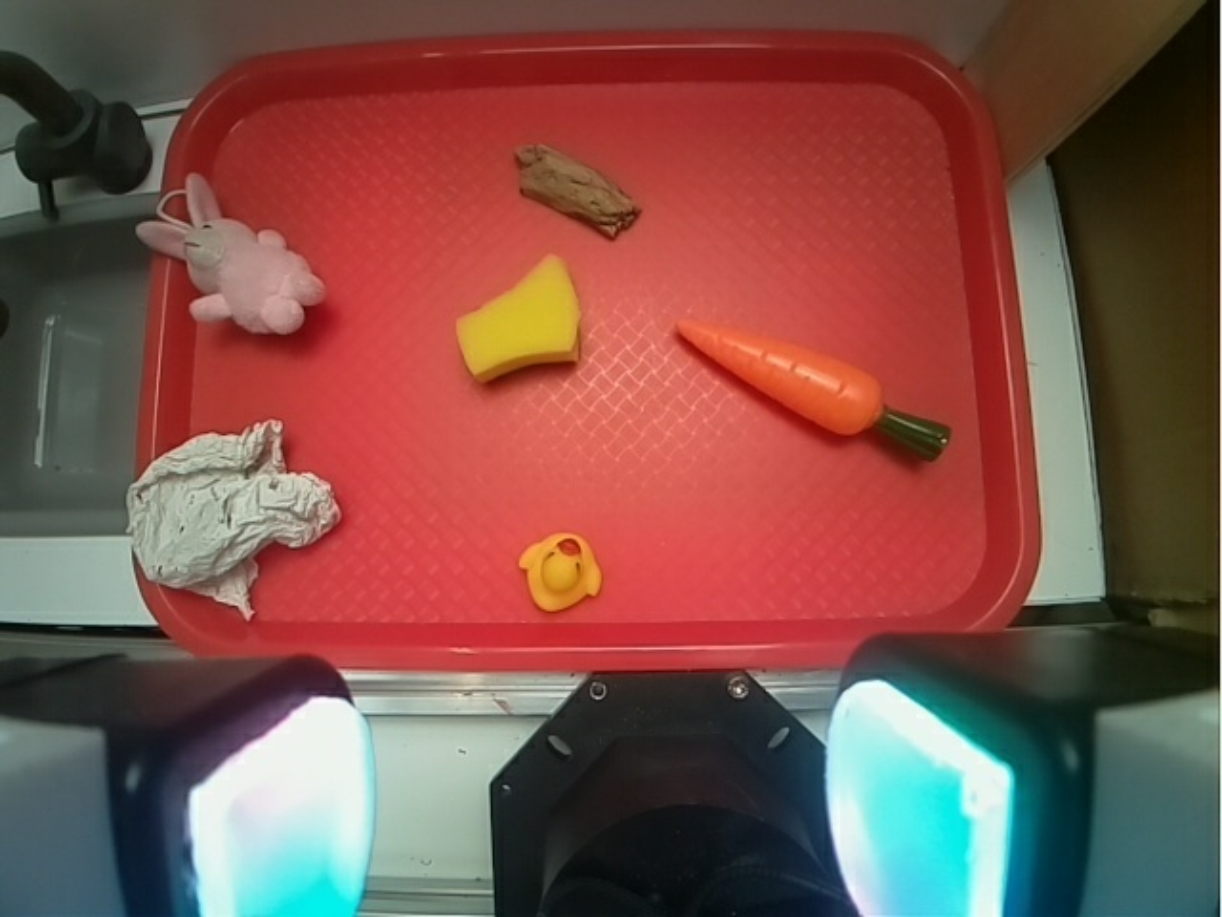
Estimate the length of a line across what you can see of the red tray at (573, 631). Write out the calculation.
Physical size ≈ 45.7 cm
Opposite edges: (147, 356), (1021, 347)
Size in the image = √((1021 - 147)² + (356 - 347)²) = 874 px
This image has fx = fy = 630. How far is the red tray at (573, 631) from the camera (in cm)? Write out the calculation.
Distance from the camera = focal length × physical size / size in the image = 630 × 45.7 / 874 = 32.9 cm
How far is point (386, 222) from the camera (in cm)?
34.0
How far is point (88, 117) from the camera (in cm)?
32.8
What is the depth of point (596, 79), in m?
0.345
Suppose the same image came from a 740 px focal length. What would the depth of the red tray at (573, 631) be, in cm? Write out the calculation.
Distance from the camera = focal length × physical size / size in the image = 740 × 45.7 / 874 = 38.7 cm
